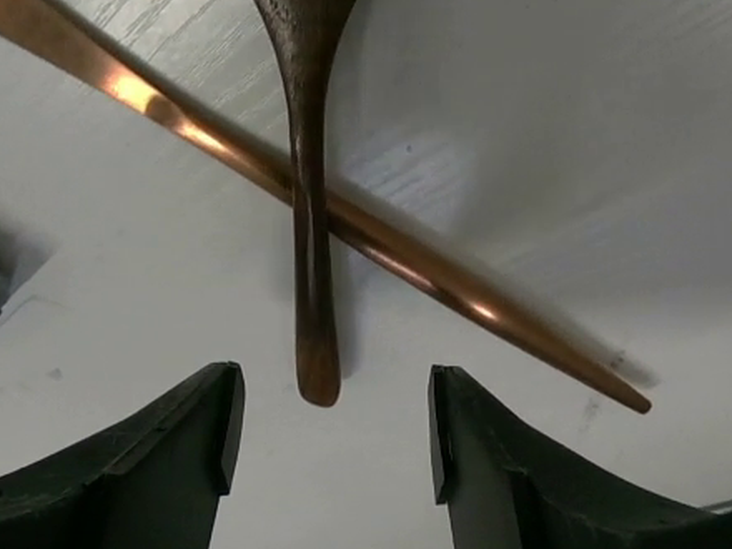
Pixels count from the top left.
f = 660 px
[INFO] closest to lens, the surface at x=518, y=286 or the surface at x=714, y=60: The surface at x=714, y=60
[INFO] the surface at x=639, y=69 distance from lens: 118mm
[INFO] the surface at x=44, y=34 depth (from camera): 127mm
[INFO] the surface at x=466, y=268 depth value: 153mm
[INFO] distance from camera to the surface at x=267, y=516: 249mm
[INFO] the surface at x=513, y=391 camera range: 182mm
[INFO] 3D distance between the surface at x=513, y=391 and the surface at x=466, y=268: 48mm
